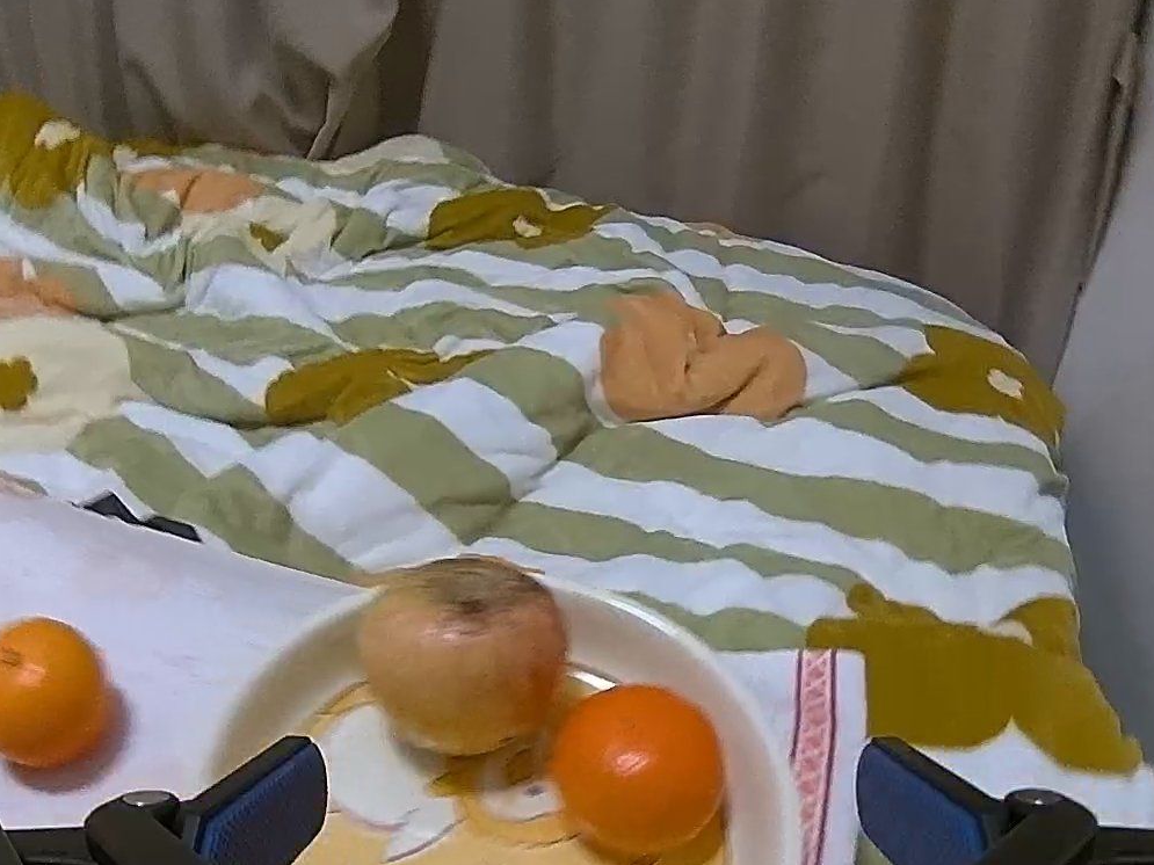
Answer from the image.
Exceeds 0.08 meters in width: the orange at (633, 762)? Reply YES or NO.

NO

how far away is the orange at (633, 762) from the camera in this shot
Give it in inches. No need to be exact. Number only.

11

